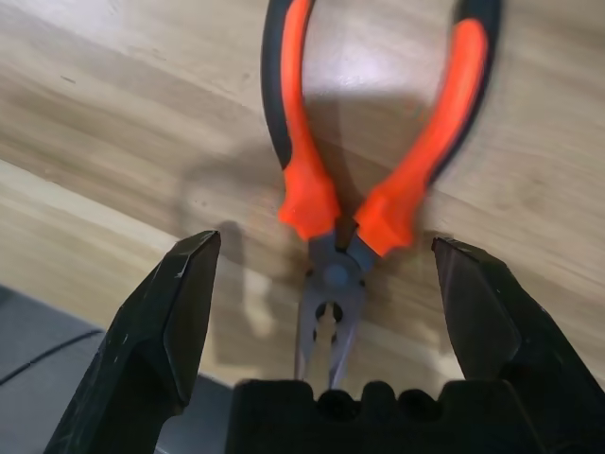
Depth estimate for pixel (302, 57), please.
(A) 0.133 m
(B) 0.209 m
A
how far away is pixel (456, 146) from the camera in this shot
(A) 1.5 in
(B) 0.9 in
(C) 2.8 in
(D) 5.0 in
D
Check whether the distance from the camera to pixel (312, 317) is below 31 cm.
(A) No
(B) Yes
B
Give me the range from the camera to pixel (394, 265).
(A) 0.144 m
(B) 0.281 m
A
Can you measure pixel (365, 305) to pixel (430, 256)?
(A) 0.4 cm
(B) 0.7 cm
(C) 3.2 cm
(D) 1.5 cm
C
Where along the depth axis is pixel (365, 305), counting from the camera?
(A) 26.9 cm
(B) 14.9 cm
B
